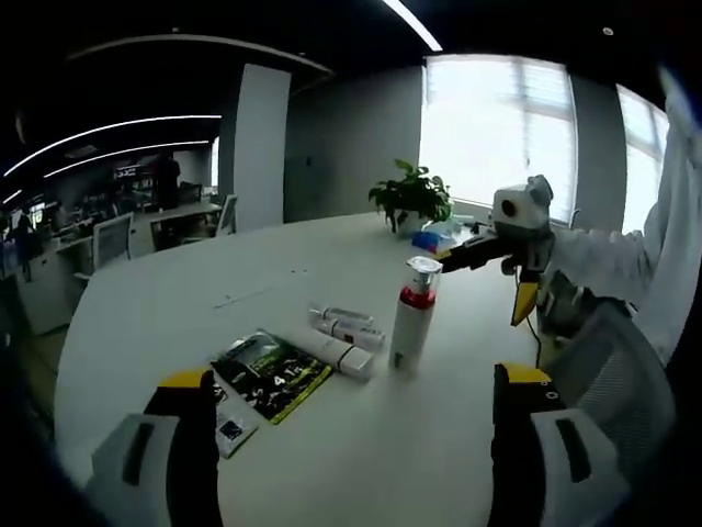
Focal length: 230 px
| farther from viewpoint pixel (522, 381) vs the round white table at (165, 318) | the round white table at (165, 318) |
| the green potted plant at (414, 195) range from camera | 0.991 metres |
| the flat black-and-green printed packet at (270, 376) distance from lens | 0.279 metres |
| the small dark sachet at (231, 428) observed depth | 0.189 metres |
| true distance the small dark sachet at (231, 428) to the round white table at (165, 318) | 0.312 metres |
